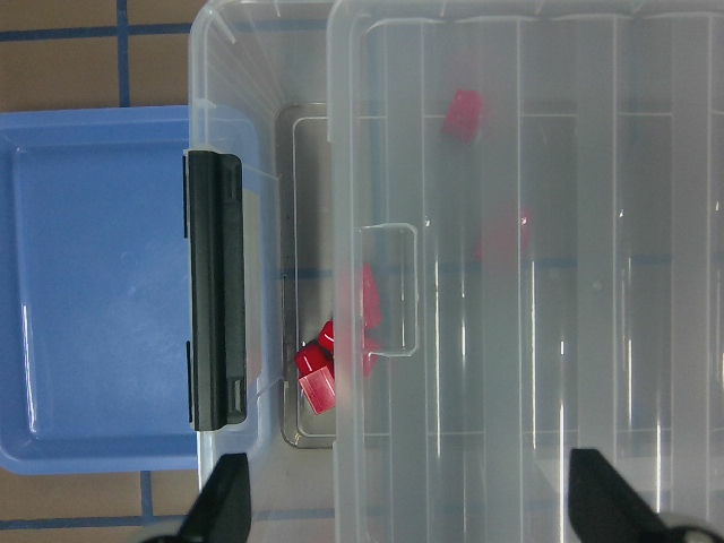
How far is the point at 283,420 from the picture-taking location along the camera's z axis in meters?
0.501

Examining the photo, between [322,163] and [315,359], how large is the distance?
18.2 cm

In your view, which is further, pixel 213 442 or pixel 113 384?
pixel 113 384

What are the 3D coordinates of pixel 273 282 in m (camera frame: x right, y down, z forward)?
(-0.085, 0.008, 0.483)

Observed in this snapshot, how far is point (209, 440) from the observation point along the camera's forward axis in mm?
329

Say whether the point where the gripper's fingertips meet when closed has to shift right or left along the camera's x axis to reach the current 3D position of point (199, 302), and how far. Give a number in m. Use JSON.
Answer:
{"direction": "left", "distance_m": 0.115}

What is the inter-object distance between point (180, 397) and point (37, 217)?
0.713 feet

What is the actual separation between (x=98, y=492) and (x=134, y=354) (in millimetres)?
140

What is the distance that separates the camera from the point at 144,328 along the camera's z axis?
50.0cm

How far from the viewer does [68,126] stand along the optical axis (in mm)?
470

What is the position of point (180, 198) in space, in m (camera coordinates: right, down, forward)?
(-0.174, -0.071, 0.496)

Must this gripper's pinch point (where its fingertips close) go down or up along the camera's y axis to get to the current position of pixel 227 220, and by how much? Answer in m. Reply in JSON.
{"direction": "up", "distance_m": 0.091}

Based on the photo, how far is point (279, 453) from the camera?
0.501 meters

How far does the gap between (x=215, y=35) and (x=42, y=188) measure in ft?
0.888

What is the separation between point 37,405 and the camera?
0.502 metres

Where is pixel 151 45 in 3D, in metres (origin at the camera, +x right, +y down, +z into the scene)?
(-0.201, -0.215, 0.493)

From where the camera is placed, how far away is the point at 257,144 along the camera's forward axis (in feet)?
1.451

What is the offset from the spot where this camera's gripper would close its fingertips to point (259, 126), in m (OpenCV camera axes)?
(-0.103, -0.185, 0.293)

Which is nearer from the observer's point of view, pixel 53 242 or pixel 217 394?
pixel 217 394

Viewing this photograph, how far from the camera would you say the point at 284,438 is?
0.503m

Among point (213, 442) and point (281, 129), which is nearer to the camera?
point (213, 442)

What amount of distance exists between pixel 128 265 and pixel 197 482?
0.718ft

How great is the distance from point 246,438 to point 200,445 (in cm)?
3.8

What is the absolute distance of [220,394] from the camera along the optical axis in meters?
0.330

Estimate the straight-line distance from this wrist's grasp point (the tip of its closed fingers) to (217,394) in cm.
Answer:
19.8
